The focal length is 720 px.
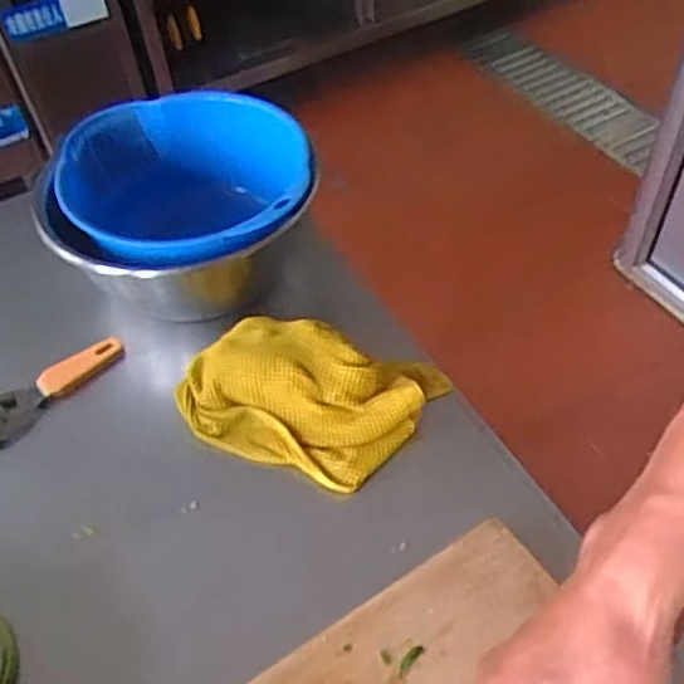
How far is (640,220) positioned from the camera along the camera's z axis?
1.681 meters

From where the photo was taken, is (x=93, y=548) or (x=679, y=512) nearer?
(x=679, y=512)

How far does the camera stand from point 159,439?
0.666 metres

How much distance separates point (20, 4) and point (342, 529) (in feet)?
6.325

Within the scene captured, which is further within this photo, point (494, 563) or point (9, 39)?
point (9, 39)

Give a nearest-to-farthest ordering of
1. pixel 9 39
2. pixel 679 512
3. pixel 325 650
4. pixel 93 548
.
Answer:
1. pixel 679 512
2. pixel 325 650
3. pixel 93 548
4. pixel 9 39

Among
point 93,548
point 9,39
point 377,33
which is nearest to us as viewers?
point 93,548

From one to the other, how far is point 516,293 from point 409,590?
1416 millimetres

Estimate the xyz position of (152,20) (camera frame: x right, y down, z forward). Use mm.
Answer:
(-621, -1054, 2368)

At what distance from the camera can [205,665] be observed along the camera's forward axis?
601 millimetres

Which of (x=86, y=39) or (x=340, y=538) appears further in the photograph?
(x=86, y=39)

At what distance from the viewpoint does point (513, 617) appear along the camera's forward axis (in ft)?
1.664

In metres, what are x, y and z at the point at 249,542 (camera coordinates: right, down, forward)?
(-0.079, 0.171, 0.615)

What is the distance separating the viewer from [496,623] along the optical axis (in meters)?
0.506

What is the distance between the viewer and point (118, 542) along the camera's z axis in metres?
0.600

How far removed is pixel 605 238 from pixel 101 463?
1663 millimetres

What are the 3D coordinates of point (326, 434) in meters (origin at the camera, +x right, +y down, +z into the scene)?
(-0.014, 0.080, 0.623)

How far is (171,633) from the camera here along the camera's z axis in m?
0.603

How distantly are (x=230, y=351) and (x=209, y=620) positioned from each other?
0.770ft

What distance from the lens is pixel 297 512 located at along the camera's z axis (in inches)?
24.23

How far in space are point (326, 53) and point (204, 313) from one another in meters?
2.029

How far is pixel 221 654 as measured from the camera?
60.5 cm

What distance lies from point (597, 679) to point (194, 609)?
0.376 metres
